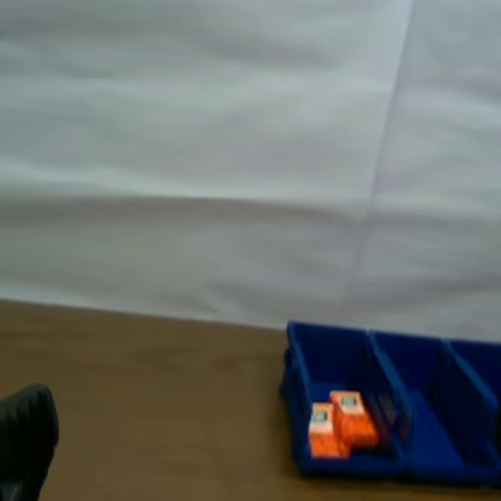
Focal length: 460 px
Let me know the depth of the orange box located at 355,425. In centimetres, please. Roughly 45 centimetres from the viewpoint.
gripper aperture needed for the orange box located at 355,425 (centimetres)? I'd estimate 4 centimetres.
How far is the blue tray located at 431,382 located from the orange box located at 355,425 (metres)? 0.15 metres or so.
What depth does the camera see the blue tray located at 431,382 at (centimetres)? The blue tray located at 431,382 sits about 55 centimetres away.
